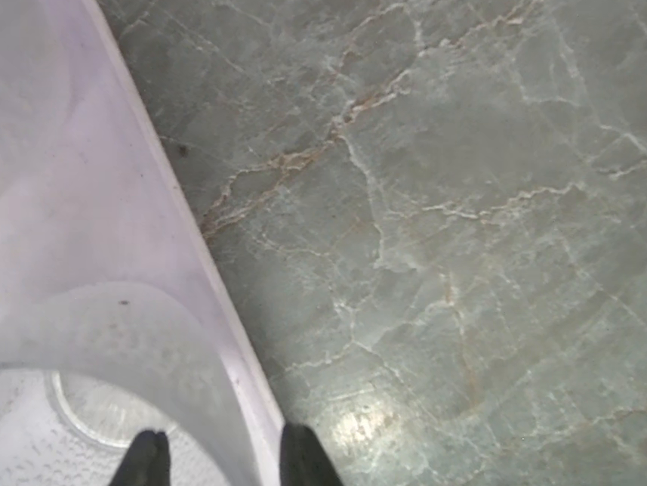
Along the viewing direction, how far away is the tray at (134, 152)?
=> approximately 0.139 m
What's the range from the camera to the surface at (576, 43)?
=> approximately 0.165 m
Would you say the surface at (374, 128) sits under 0.4 m away from the camera?
=> yes
